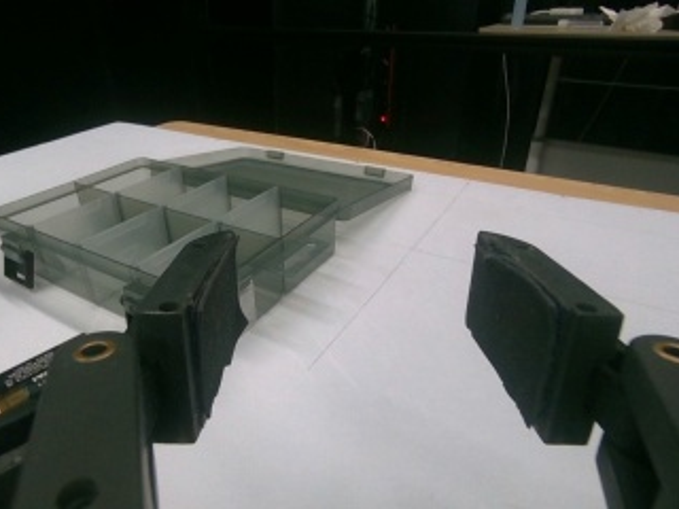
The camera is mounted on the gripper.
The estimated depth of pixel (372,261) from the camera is 0.316 meters.
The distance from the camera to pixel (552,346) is 0.076 meters.
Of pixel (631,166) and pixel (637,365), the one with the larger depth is pixel (631,166).
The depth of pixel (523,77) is 1.597 meters.
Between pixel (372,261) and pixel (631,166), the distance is 1.480 meters.
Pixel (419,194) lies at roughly 0.417 meters from the camera.
